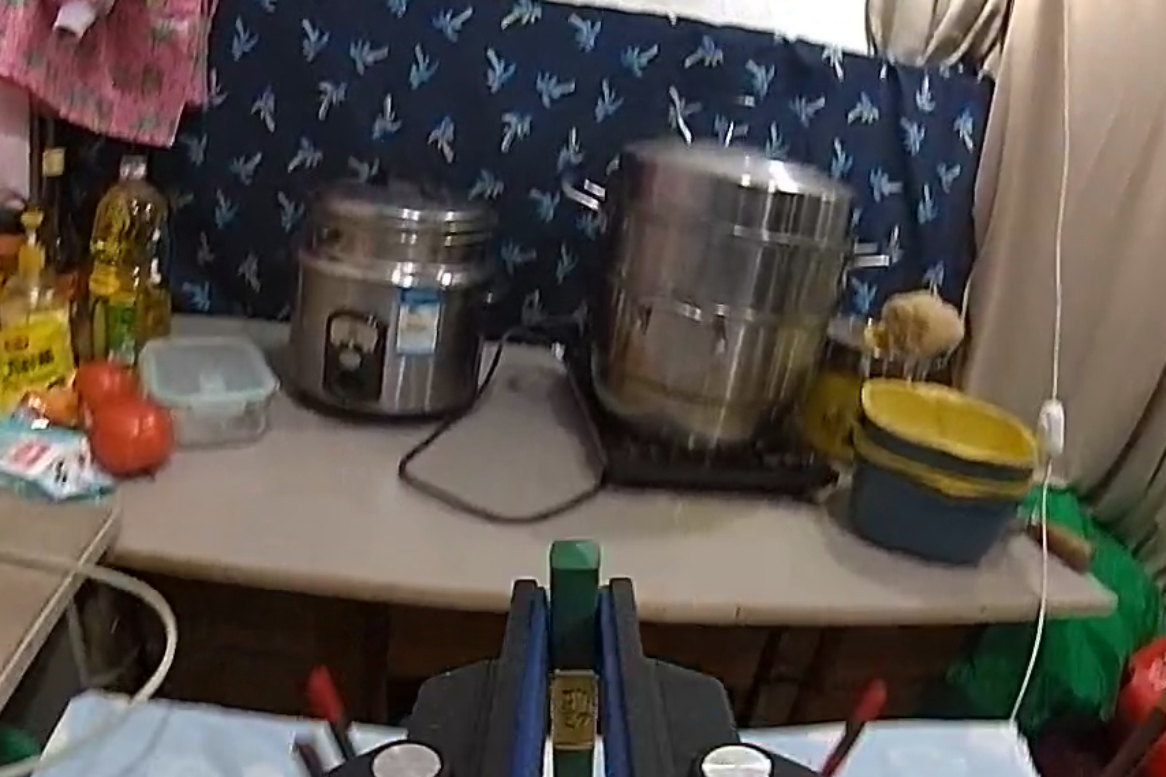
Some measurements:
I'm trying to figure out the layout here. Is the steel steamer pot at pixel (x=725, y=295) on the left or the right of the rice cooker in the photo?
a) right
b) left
a
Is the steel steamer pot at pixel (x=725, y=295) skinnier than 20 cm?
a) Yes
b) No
b
